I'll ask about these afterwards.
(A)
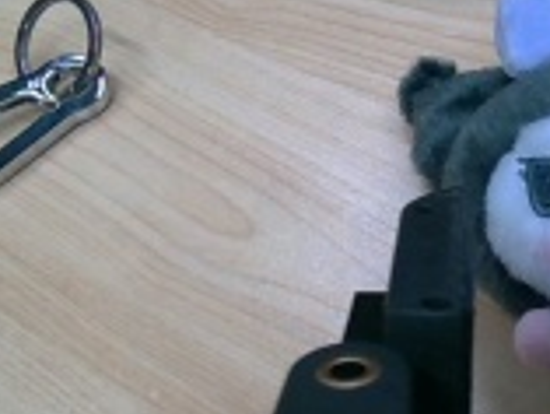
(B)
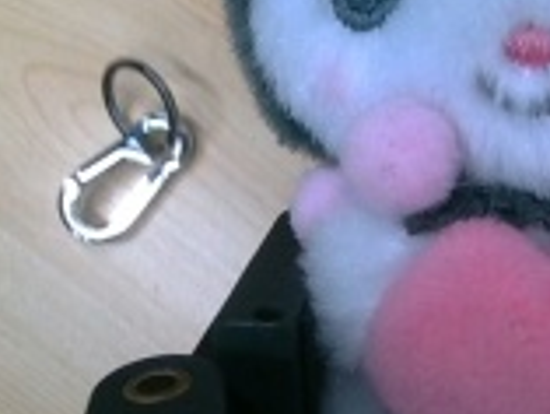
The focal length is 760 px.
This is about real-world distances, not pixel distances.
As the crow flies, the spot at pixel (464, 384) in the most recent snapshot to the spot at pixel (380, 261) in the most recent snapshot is 16 mm.
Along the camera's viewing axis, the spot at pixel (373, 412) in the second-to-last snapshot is 65 mm out.
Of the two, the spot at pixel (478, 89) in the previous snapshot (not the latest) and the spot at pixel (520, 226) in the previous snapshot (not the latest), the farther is the spot at pixel (478, 89) in the previous snapshot (not the latest).
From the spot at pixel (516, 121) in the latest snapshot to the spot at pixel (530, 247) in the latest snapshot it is 12 mm.
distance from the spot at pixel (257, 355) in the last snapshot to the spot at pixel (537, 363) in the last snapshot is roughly 28 mm
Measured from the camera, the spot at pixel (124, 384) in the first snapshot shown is 165 mm away.
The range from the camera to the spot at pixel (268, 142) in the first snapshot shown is 195 mm.
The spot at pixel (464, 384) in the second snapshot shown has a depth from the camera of 67 mm.
